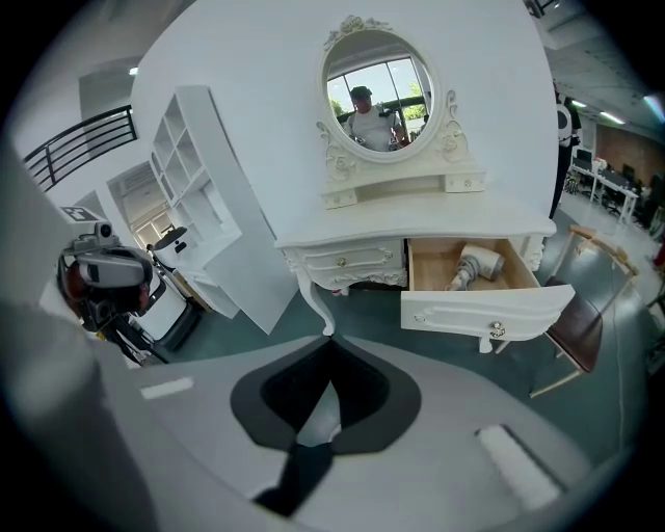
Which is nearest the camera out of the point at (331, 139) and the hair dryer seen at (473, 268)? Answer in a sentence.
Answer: Between the point at (331, 139) and the hair dryer seen at (473, 268), the one closer to the camera is the hair dryer seen at (473, 268).
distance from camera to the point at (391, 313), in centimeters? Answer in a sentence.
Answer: The depth of the point at (391, 313) is 109.2 cm.
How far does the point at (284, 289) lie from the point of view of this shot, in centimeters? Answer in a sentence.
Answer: Measured from the camera, the point at (284, 289) is 141.2 cm away.
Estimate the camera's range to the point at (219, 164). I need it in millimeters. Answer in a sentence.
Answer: The point at (219, 164) is at a depth of 848 mm.
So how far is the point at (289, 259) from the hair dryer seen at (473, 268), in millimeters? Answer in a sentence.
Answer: As the crow flies, the point at (289, 259) to the hair dryer seen at (473, 268) is 670 mm.
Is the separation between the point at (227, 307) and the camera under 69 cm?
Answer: no
